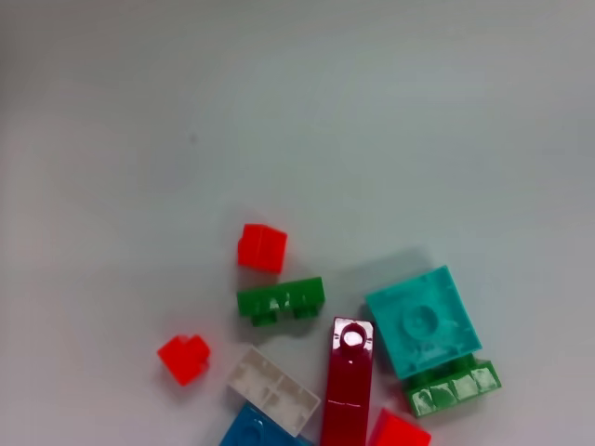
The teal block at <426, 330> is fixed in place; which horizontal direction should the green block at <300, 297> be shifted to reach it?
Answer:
Right
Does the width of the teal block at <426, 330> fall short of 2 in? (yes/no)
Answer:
Yes
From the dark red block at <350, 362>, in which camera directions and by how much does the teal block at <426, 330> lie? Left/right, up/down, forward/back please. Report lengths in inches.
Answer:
Right 1.1 in / up 0.4 in / forward 0.1 in
